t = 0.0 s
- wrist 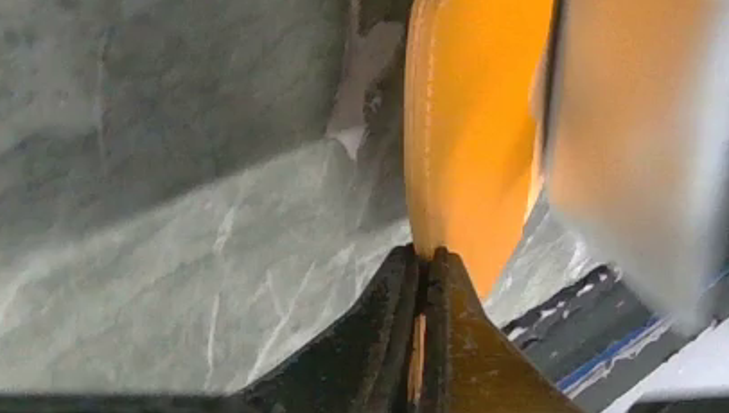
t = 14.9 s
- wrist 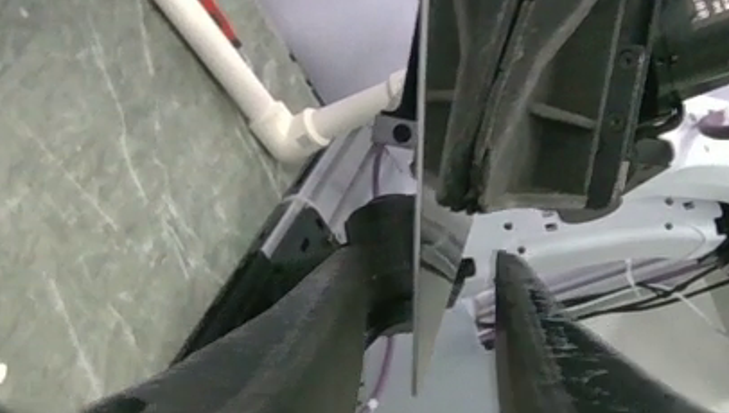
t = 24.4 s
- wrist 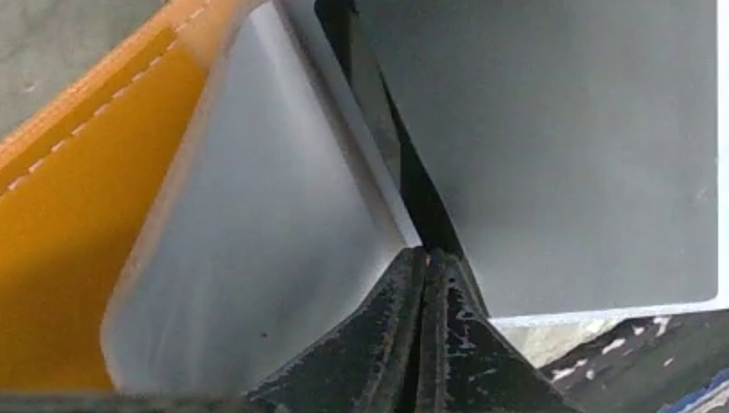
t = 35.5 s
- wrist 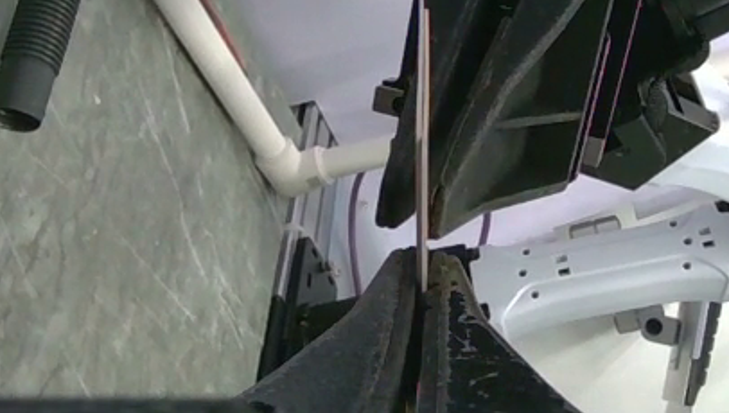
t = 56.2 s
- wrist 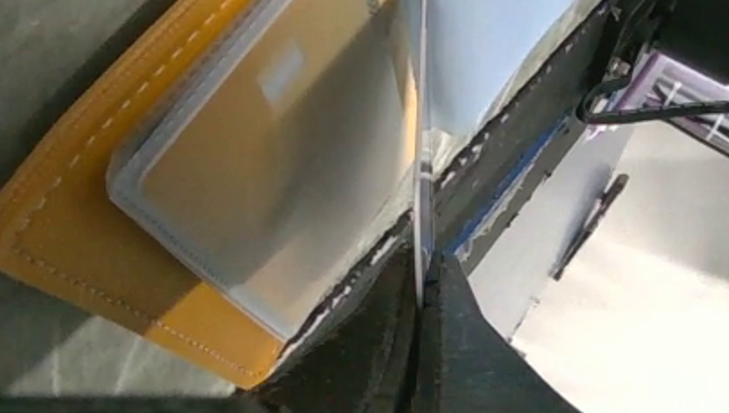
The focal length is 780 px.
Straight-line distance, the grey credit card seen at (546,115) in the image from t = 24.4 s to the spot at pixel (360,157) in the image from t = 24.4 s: 29mm.
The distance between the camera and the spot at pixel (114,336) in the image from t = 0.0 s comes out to 166mm.
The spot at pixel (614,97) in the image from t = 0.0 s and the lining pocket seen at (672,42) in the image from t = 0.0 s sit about 22mm from each other.
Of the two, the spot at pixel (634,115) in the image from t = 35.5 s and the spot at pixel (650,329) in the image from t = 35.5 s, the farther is the spot at pixel (650,329) in the image from t = 35.5 s.
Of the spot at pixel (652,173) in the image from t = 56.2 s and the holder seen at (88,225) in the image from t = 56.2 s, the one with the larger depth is the spot at pixel (652,173) in the image from t = 56.2 s.
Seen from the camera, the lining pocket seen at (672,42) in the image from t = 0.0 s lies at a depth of 138mm.
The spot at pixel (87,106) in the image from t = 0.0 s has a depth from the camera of 133mm.
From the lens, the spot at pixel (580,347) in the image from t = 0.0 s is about 330mm away.
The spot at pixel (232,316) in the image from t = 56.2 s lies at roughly 155mm from the camera.
